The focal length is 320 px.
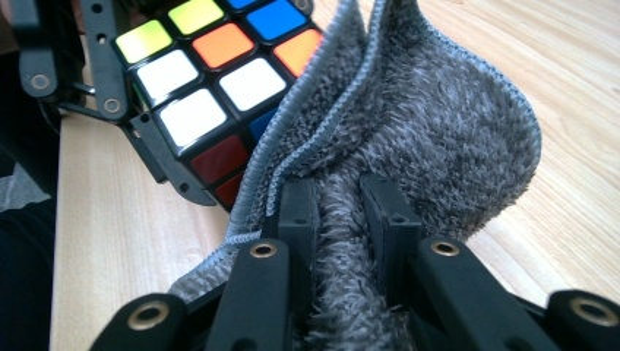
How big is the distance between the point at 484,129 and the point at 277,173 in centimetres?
6.4

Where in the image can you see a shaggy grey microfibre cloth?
[432,138]

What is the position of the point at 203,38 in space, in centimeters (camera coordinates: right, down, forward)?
(-3.4, -4.5, 10.3)

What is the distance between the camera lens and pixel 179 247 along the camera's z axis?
0.628ft

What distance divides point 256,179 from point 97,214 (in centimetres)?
17.6

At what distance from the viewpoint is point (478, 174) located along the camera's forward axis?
9.8cm

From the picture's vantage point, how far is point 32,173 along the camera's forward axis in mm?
426

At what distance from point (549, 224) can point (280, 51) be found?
18.6 cm

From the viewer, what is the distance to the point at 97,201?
0.217 meters

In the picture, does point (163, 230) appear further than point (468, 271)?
Yes

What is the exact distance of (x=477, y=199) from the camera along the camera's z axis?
0.100m

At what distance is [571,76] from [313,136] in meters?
0.284

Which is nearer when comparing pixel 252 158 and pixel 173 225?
pixel 252 158

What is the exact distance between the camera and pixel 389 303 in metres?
0.077

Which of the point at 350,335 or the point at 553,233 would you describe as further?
the point at 553,233

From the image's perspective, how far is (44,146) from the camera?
0.401 metres

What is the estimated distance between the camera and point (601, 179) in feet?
0.658

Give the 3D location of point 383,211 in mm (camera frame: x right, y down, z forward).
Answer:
(19, 9, 79)
